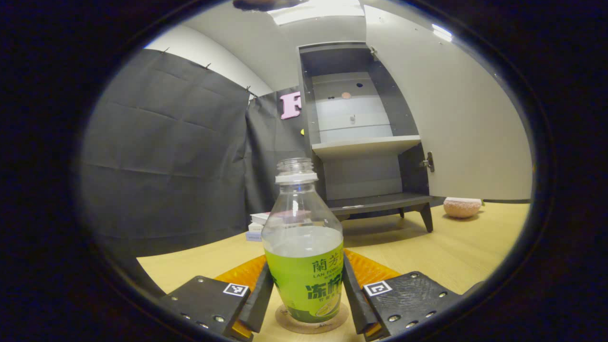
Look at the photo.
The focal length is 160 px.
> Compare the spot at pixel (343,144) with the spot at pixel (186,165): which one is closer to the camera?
spot at pixel (343,144)
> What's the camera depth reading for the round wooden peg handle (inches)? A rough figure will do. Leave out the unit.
not in the image
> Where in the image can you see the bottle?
(303,247)
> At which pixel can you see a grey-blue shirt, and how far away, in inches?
no grey-blue shirt visible
